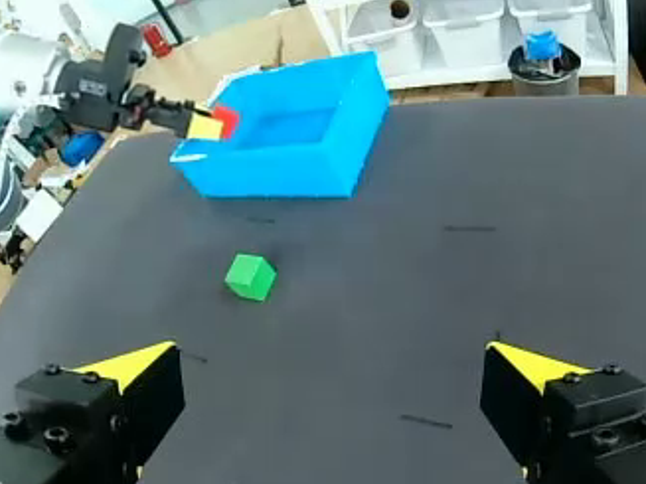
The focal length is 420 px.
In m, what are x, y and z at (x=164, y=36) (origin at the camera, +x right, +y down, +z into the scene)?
(-1.666, -2.068, 3.713)

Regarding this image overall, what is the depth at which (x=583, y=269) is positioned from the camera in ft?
0.86

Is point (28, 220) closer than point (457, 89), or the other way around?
point (457, 89)

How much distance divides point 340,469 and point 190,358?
18.3cm

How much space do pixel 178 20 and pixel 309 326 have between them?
14.321ft

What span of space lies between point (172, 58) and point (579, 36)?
3187 millimetres

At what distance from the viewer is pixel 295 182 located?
42.4cm

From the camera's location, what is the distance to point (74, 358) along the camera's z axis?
0.44m

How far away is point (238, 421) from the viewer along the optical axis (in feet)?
1.02

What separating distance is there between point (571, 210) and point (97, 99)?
17.82 inches

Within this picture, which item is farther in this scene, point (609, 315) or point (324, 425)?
point (324, 425)

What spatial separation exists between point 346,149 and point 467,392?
249 millimetres

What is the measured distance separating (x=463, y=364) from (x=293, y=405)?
0.13 meters

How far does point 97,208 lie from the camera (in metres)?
0.65

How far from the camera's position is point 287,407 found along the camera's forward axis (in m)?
0.30

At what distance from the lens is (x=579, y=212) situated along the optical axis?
0.29 meters

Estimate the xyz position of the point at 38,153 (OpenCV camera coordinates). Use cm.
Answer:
(-276.0, -77.9, 328.6)

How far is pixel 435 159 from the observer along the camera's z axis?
0.40 metres

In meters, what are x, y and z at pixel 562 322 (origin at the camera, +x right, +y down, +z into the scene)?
(0.161, 0.059, 0.248)

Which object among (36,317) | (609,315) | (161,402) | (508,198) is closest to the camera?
(161,402)

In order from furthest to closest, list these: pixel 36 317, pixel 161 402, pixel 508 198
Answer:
pixel 36 317
pixel 508 198
pixel 161 402

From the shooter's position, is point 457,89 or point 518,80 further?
point 457,89

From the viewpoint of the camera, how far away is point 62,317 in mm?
504
